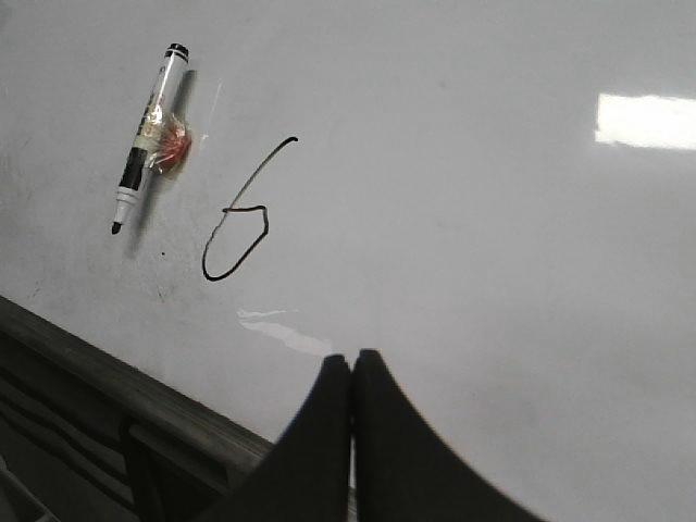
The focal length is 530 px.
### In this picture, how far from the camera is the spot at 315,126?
12.7 in

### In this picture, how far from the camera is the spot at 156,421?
12.3 in

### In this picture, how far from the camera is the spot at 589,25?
10.1 in

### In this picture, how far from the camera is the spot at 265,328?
11.8 in

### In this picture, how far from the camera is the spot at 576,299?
8.9 in

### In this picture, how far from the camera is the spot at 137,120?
16.5 in

